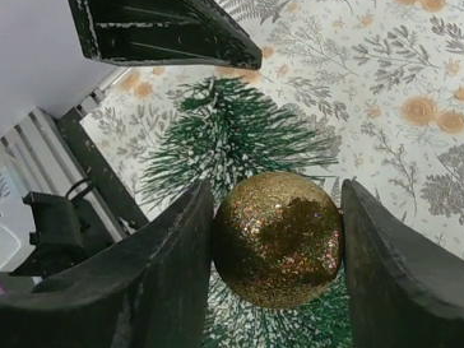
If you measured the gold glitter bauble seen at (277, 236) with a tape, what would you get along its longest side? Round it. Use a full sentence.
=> From one end to the other, the gold glitter bauble seen at (277, 236) is roughly 4 centimeters.
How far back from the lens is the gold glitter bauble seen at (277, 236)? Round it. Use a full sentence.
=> Looking through the camera, the gold glitter bauble seen at (277, 236) is about 12 centimeters away.
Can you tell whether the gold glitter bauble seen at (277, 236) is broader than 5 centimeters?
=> no
